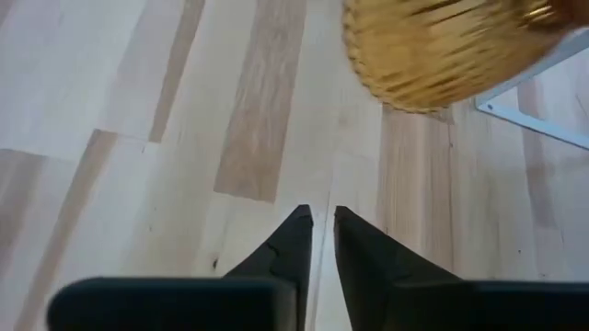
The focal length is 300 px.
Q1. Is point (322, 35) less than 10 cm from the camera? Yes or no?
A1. No.

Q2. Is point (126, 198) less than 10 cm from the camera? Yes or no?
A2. No.

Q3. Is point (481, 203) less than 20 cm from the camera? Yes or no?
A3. No.

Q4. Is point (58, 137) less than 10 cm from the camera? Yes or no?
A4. No.

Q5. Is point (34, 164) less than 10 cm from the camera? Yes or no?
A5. No.

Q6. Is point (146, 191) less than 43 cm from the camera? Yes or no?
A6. Yes.

